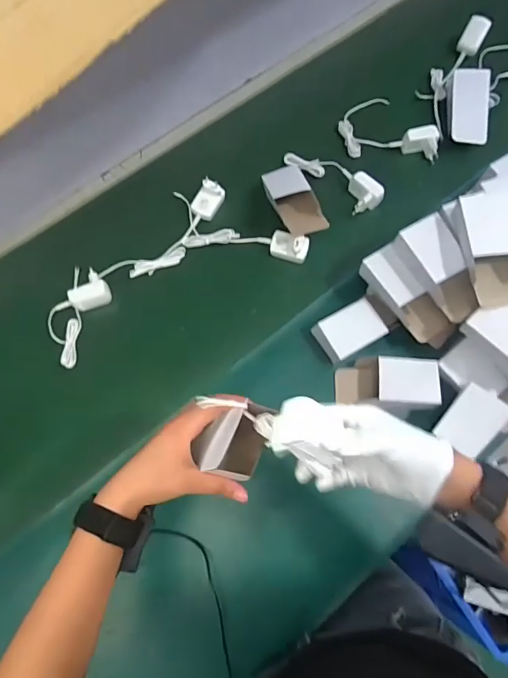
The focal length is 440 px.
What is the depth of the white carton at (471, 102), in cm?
79.6
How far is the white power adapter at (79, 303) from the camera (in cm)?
69.2
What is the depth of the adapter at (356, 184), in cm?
77.7
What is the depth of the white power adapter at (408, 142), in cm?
81.5
